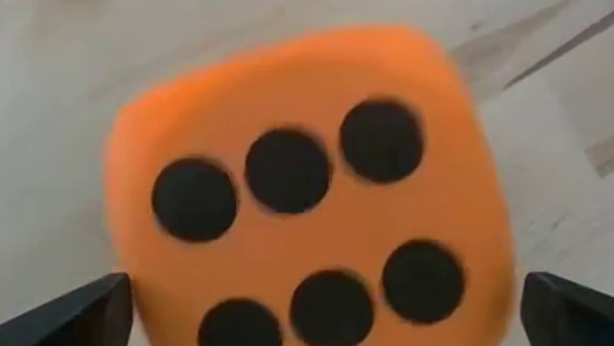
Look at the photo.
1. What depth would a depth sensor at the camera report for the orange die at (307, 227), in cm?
approx. 10.5 cm
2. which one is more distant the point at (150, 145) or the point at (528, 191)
the point at (528, 191)
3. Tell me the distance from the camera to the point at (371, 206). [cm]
approx. 10.5 cm
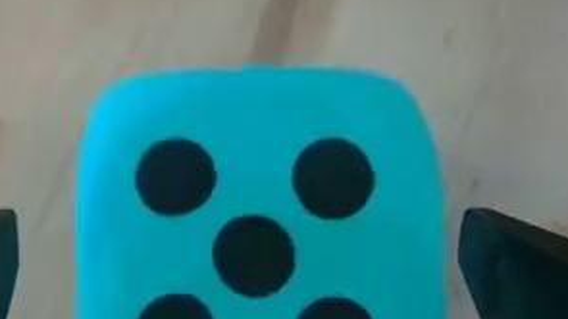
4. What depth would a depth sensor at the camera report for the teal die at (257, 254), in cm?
approx. 13.1 cm
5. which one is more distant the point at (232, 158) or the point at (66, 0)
the point at (66, 0)
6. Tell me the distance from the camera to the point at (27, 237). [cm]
approx. 20.4 cm
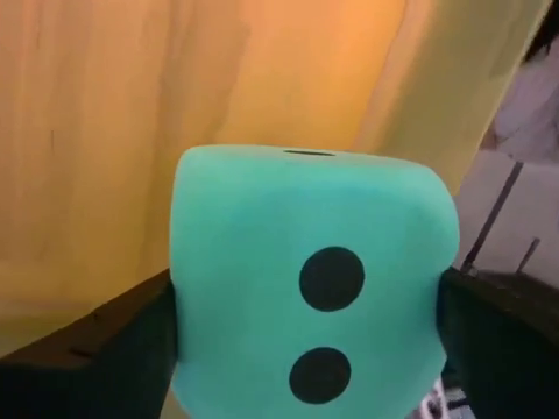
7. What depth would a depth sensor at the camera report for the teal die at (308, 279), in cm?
approx. 9.1 cm
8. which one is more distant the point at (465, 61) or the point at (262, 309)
the point at (465, 61)
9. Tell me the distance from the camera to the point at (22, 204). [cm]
approx. 15.1 cm
